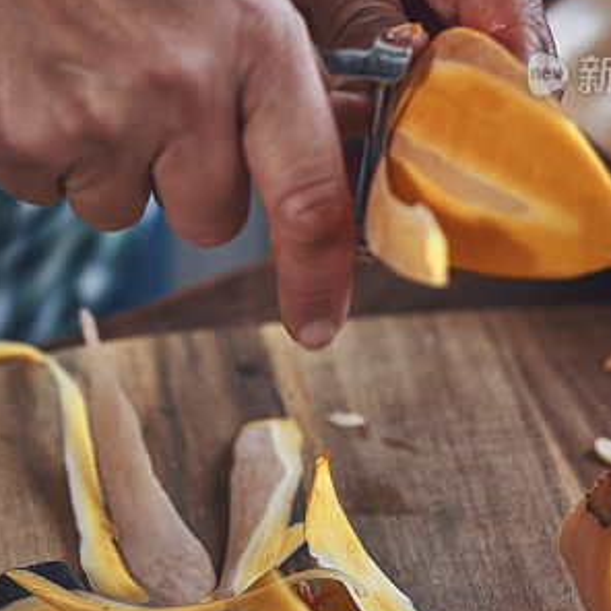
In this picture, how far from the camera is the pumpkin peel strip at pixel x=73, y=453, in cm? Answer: Maybe 82.4 centimeters.
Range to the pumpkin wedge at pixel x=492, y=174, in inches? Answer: It's 29.0 inches away.
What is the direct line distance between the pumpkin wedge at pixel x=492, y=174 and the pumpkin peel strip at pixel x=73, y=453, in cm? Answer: The distance is about 18.5 centimeters.
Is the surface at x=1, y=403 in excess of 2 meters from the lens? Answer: Nope.
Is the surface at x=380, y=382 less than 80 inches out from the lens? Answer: Yep.
